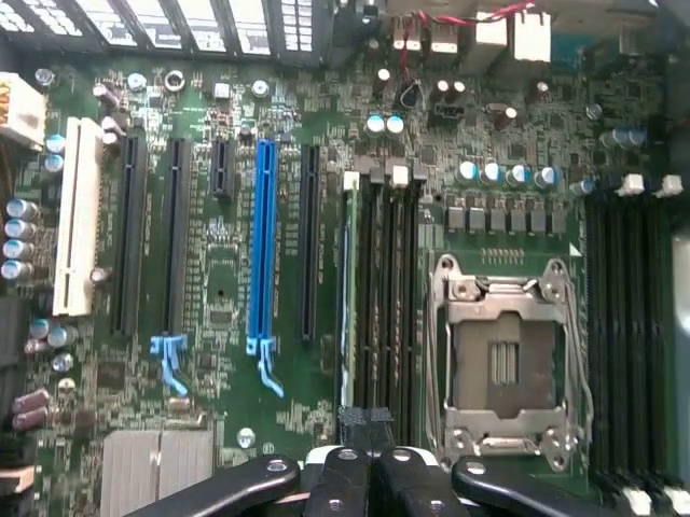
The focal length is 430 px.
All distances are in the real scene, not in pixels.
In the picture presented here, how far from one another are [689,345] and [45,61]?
341mm

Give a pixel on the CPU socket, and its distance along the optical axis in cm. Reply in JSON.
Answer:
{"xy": [505, 361], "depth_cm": 20.4}

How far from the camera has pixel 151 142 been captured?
7.88 inches

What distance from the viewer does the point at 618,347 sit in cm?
20.7

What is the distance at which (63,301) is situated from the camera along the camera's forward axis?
0.178m

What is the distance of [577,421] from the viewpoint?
0.664 feet

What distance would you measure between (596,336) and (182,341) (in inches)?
7.79

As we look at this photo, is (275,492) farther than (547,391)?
No

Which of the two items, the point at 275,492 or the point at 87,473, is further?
the point at 87,473

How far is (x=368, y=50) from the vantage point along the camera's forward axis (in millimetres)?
204

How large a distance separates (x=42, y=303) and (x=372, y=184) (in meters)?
0.156

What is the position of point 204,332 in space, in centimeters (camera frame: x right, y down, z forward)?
(-6.5, 3.2, 19.6)

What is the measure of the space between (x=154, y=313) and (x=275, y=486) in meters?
0.135

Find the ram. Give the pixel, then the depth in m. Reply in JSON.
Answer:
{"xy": [348, 291], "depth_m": 0.195}

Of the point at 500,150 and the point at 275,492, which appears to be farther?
the point at 500,150

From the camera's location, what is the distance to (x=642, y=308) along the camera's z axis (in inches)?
8.35

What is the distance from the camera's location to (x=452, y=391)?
0.200 m

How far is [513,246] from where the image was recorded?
211mm

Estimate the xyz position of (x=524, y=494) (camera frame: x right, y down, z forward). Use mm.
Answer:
(35, 45, 81)
